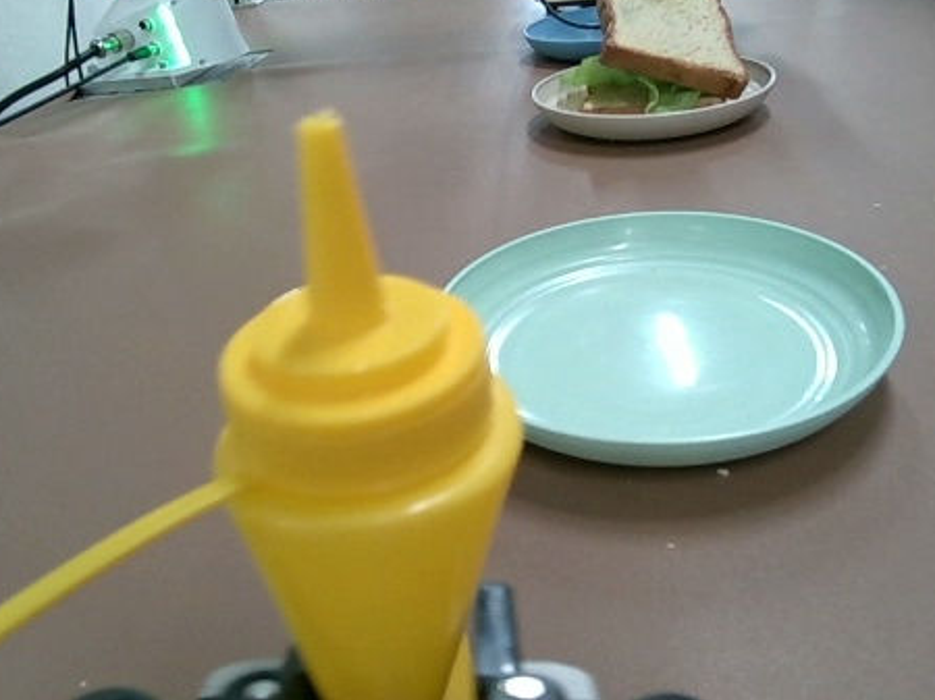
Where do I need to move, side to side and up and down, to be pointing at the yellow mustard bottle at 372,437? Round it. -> Just 0 centimetres left and 6 centimetres up.
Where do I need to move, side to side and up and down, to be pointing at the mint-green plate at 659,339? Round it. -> Just 10 centimetres right and 4 centimetres up.
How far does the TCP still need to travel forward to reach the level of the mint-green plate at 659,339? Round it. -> 21 centimetres forward.
